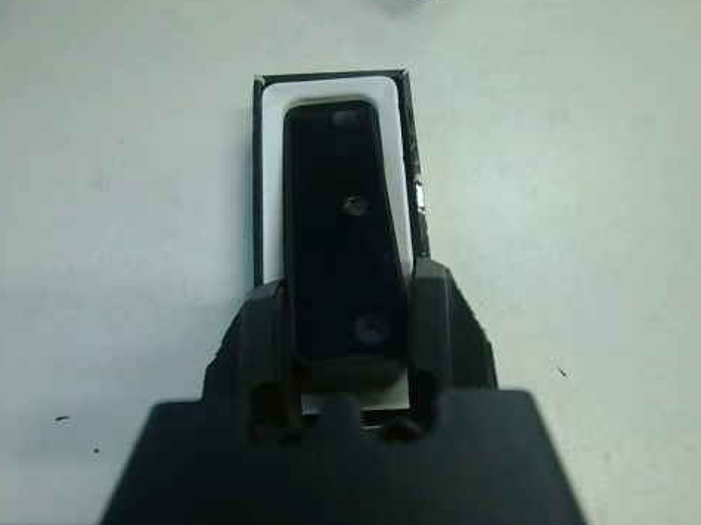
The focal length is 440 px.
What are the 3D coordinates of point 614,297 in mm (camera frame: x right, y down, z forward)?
(83, 11, 137)

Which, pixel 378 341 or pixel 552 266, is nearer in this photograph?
pixel 378 341

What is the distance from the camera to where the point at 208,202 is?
14.4cm

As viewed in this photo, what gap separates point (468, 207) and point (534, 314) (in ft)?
0.133

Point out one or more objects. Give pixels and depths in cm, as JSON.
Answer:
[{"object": "box", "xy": [263, 182], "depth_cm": 12.1}]

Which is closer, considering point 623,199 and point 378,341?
point 378,341

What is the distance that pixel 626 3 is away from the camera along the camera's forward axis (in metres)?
0.175

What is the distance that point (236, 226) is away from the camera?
141 mm

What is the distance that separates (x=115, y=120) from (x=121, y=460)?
110mm

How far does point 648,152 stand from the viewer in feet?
0.507

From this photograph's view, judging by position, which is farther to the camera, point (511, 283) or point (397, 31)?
point (397, 31)

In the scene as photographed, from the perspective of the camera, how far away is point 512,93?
6.33 inches

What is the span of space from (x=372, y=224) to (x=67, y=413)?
0.333 ft

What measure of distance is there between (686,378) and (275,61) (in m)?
0.170

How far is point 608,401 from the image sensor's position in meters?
0.127

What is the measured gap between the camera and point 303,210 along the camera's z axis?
0.115 metres

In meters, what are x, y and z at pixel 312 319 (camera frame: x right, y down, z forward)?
(-0.009, 0.013, 0.103)

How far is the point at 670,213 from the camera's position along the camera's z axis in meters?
0.147
